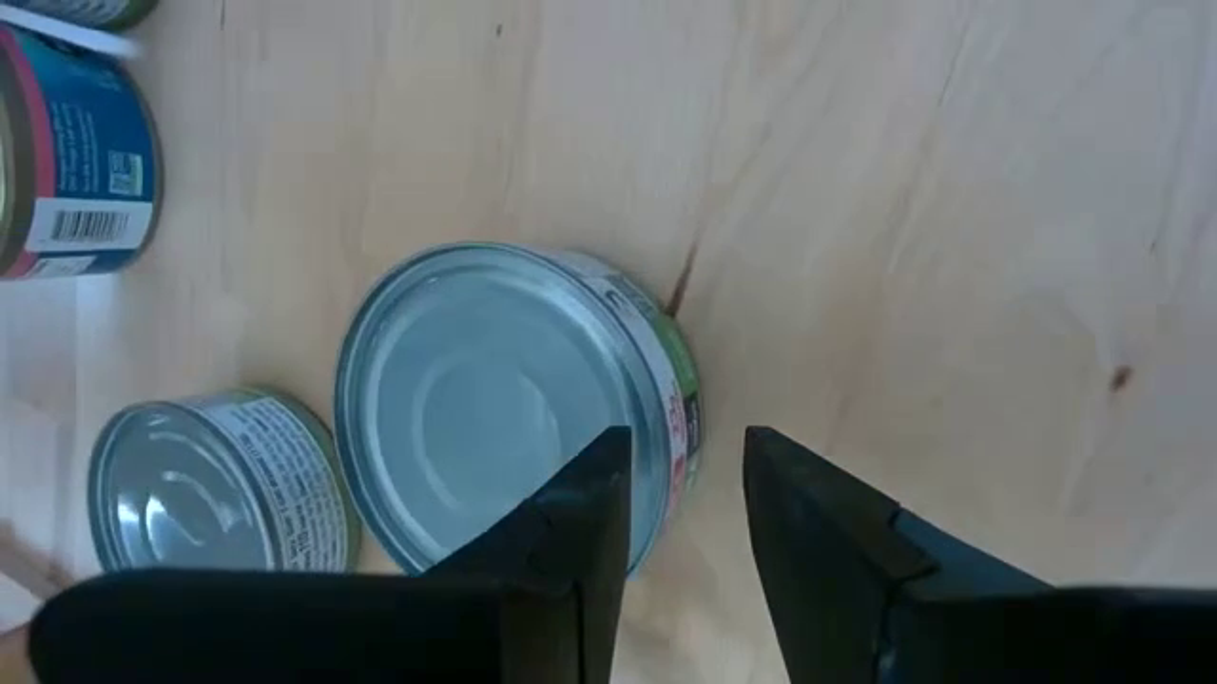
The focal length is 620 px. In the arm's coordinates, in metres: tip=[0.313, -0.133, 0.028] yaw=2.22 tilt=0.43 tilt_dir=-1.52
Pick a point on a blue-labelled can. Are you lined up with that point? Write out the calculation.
Blue-labelled can: at (78, 162)
Where the gripper would land: (670, 455)
Offset right in the image ~ -0.193 m
Offset up in the image ~ 0.067 m
Image right, in the arm's axes = (cos(yaw), sin(yaw)) = (cos(2.22), sin(2.22)) = (-0.605, 0.797)
Image up, in the arm's axes = (-sin(yaw), cos(yaw)) = (-0.797, -0.605)
Move = offset right * image right + offset up * image up = -0.193 * (-0.605, 0.797) + 0.067 * (-0.797, -0.605) = (0.063, -0.194) m
Goal = tip + move = (0.313, -0.133) + (0.063, -0.194) = (0.376, -0.327) m
Distance to move = sqrt(0.063**2 + (-0.194)**2) = 0.204 m
Lined up (within 0.02 m)? 0.204 >= 0.02, so no
